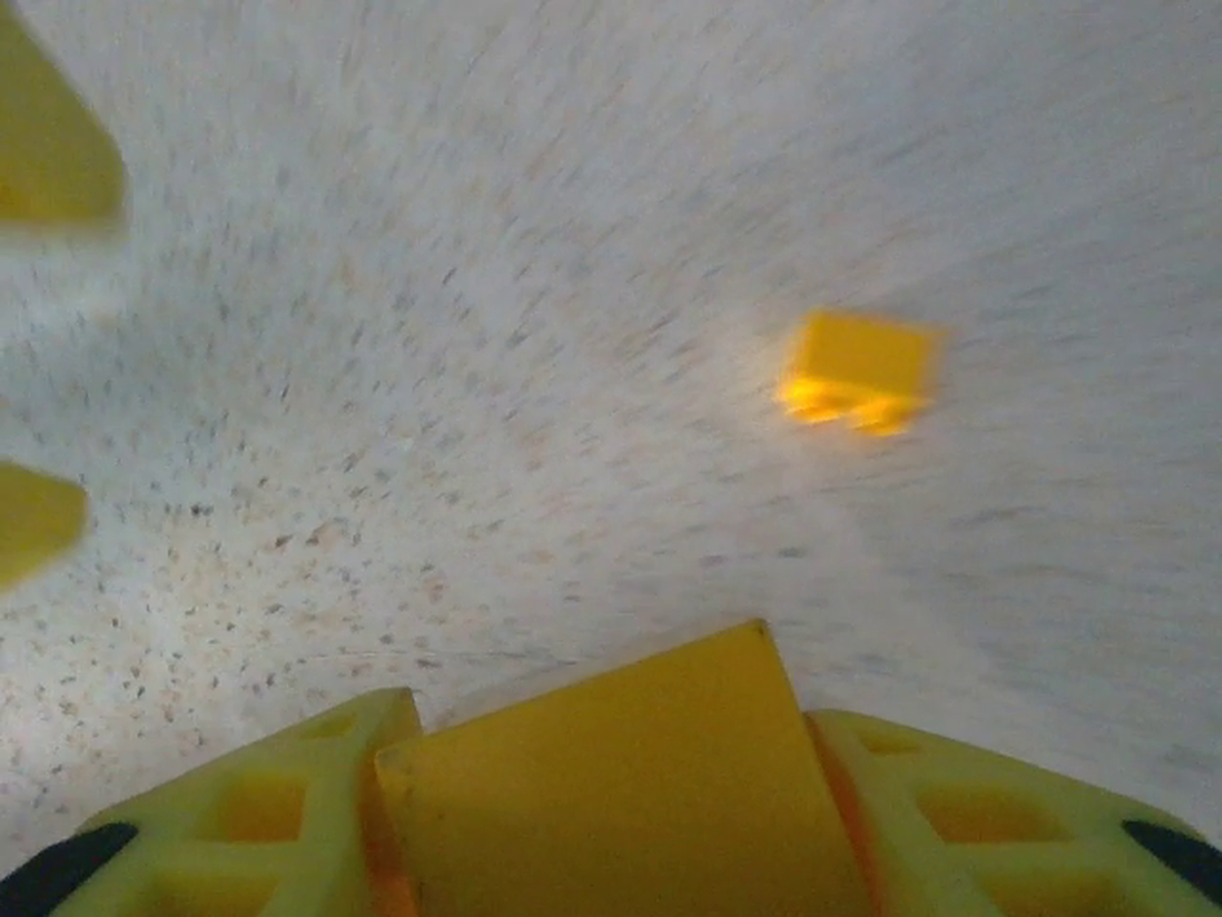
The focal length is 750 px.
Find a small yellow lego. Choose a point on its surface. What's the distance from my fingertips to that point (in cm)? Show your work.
Where the fingertips would meet: pixel (625, 743), depth ≈ 9.3 cm
Small yellow lego: pixel (863, 367), depth ≈ 17.4 cm
Forward = object depth − fingertip depth = 17.4 − 9.3 = 8.1 cm
Right of the fingertips ≈ 5.7 cm
Down from the fingertips ≈ -5.8 cm
Distance = √(forward² + right² + down²) = √(8.1² + 5.7² + (-5.8)²) = 11.5 cm
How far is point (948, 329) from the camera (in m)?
0.19
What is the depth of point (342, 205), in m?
0.22
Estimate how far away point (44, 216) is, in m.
0.09
